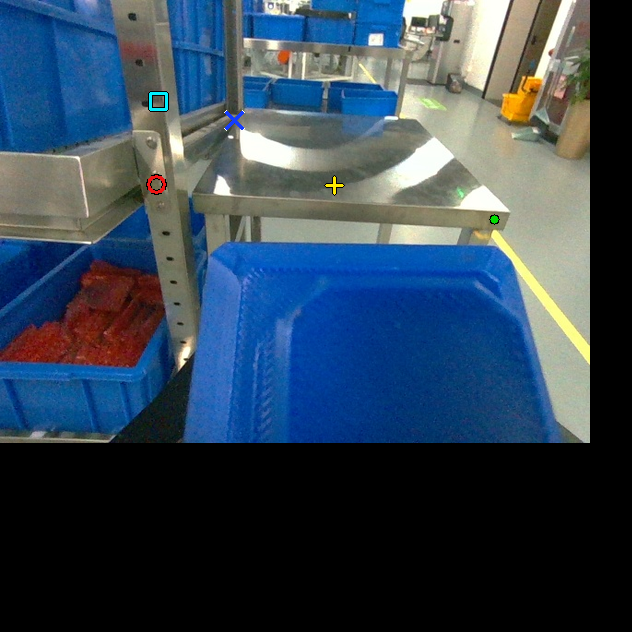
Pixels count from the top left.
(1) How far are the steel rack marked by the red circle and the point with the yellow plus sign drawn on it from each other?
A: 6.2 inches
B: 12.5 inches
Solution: B
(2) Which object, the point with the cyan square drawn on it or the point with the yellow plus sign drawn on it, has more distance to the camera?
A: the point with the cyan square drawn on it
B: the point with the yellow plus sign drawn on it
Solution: B
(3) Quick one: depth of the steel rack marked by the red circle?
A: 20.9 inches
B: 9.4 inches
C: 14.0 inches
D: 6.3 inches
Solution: A
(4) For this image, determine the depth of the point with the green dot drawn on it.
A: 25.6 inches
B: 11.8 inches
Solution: A
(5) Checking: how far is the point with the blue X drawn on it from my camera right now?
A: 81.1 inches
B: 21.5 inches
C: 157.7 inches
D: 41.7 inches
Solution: D
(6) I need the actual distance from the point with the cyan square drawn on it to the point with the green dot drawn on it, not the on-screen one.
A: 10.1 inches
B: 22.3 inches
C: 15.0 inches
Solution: B
